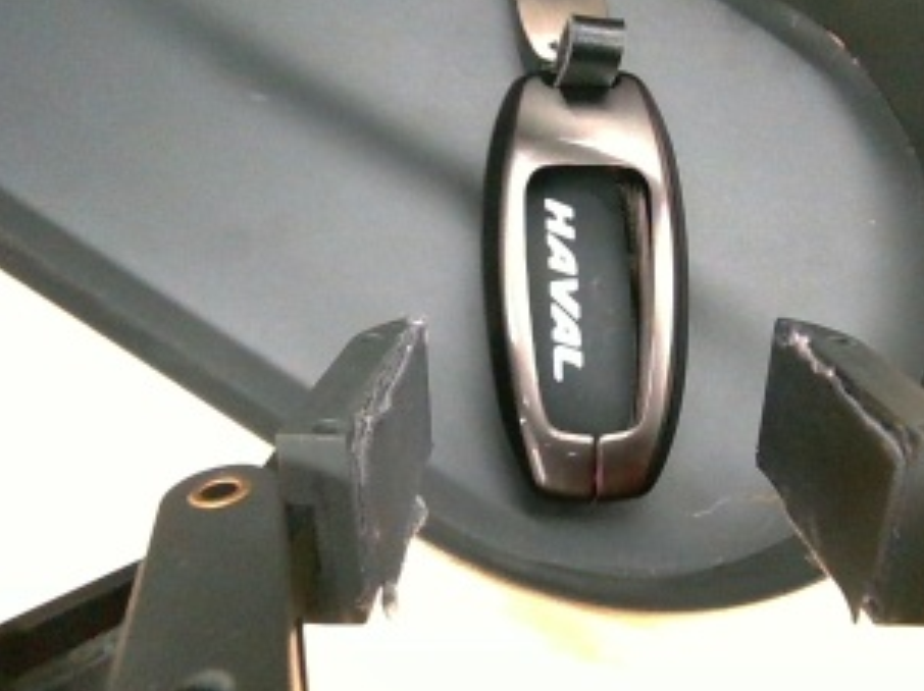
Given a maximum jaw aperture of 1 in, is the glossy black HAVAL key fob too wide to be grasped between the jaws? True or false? True.
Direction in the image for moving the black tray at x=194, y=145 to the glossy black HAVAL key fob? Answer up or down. Down.
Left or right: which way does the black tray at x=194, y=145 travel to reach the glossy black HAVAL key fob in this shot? Right.
